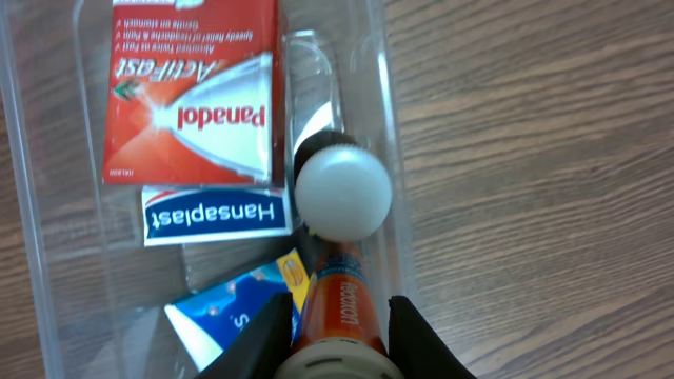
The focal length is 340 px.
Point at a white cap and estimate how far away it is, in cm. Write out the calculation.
Location: (342, 185)
Edge pixels: (295, 193), (392, 193)
Apparent size = 392 - 295 = 97 px
Physical size ≈ 3.0 cm
Distance from the camera = focal length × physical size / apparent size = 340 × 3.0 / 97 = 10.5 cm
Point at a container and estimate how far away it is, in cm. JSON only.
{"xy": [106, 282], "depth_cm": 21.8}
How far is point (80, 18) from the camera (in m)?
0.211
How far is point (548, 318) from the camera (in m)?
0.226
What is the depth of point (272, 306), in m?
0.082
